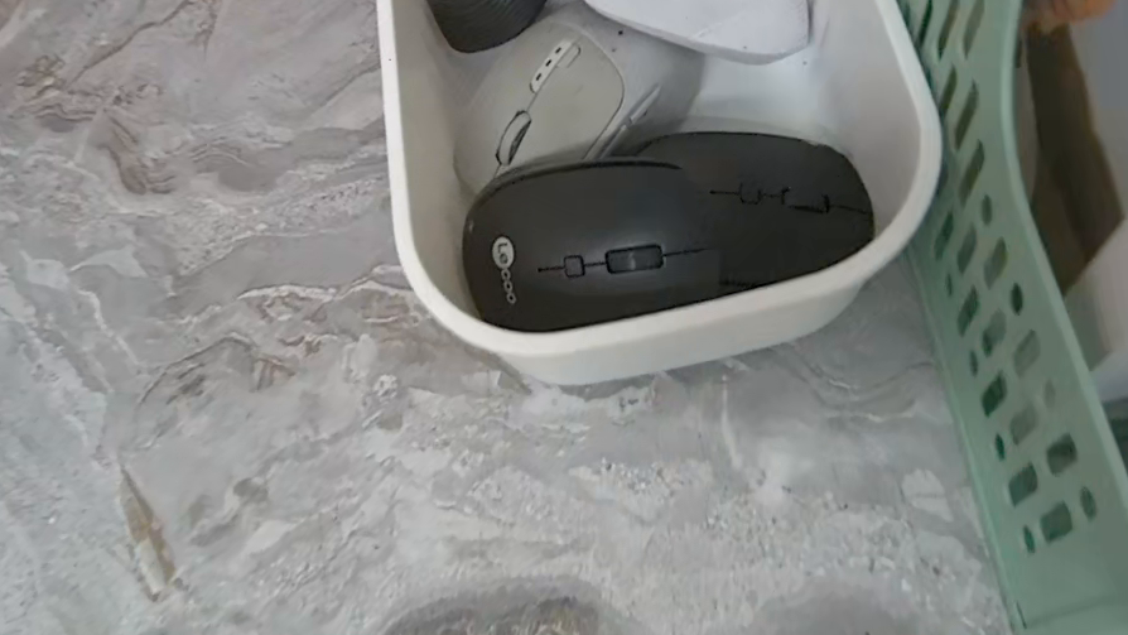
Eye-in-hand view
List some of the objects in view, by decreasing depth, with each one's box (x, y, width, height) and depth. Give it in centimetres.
white computer mouse: [454, 6, 249, 187]; 31.1 cm
black computer mouse: [636, 131, 238, 159]; 28.8 cm
black computer mouse: [463, 159, 260, 173]; 26.8 cm

